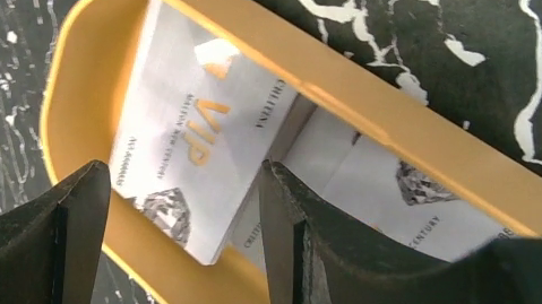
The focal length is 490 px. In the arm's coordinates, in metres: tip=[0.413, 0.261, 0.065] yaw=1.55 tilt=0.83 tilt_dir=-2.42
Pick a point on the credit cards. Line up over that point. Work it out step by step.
Credit cards: pixel (201, 127)
Spot straight below the gripper: (216, 153)
Error right in the image ≈ -0.005 m
Error up in the image ≈ 0.009 m
Image right, in the arm's axes = (cos(yaw), sin(yaw)) = (cos(1.55), sin(1.55)) = (0.021, 1.000)
Image up, in the arm's axes = (-sin(yaw), cos(yaw)) = (-1.000, 0.021)
Move = error right * image right + error up * image up = -0.005 * (0.021, 1.000) + 0.009 * (-1.000, 0.021) = (-0.009, -0.005) m
Target = tip + move = (0.413, 0.261) + (-0.009, -0.005) = (0.404, 0.256) m
Length of the move = sqrt((-0.009)^2 + (-0.005)^2) = 0.010 m
Lined up already (within 0.02 m)? 0.010 < 0.02, so yes
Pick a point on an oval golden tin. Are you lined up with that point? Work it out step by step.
Oval golden tin: pixel (88, 31)
Spot straight below the gripper: (216, 153)
Error right in the image ≈ -0.045 m
Error up in the image ≈ 0.039 m
Image right, in the arm's axes = (cos(yaw), sin(yaw)) = (cos(1.55), sin(1.55)) = (0.021, 1.000)
Image up, in the arm's axes = (-sin(yaw), cos(yaw)) = (-1.000, 0.021)
Move = error right * image right + error up * image up = -0.045 * (0.021, 1.000) + 0.039 * (-1.000, 0.021) = (-0.040, -0.044) m
Target = tip + move = (0.413, 0.261) + (-0.040, -0.044) = (0.373, 0.217) m
Length of the move = sqrt((-0.040)^2 + (-0.044)^2) = 0.059 m
Lined up (within 0.02 m)? 0.059 >= 0.02, so no
